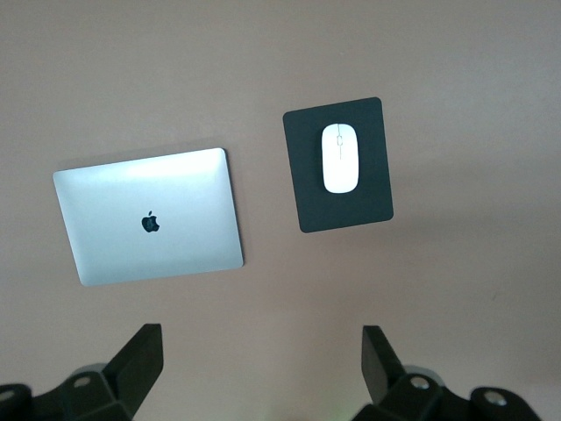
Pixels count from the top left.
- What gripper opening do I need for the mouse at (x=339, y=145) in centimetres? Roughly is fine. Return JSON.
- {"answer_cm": 6}
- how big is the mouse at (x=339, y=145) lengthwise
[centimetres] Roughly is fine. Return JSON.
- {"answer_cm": 11}
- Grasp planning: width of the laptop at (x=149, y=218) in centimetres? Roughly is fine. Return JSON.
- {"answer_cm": 21}
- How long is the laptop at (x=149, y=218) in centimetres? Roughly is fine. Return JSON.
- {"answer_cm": 30}
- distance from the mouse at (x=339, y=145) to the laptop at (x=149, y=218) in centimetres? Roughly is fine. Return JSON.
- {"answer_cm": 35}
